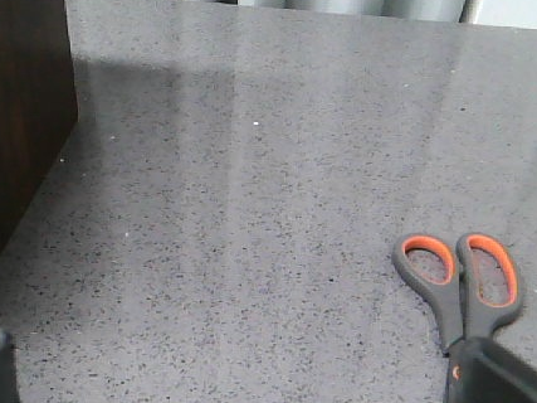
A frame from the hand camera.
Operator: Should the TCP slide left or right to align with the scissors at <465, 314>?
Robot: right
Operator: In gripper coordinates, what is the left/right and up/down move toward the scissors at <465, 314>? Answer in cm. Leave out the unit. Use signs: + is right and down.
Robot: 12.8, 10.9
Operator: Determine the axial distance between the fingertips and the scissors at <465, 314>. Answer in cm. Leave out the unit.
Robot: 21.0
